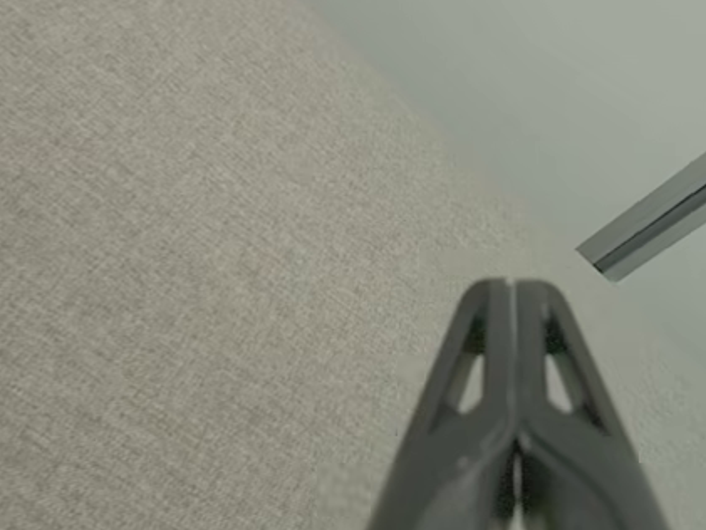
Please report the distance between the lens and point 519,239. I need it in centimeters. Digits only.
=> 43.1
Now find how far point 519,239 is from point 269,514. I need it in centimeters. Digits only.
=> 24.6
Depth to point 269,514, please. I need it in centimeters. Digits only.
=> 22.3
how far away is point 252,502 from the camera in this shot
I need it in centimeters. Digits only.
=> 22.4
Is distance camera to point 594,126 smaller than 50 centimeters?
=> Nope
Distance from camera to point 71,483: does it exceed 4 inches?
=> Yep
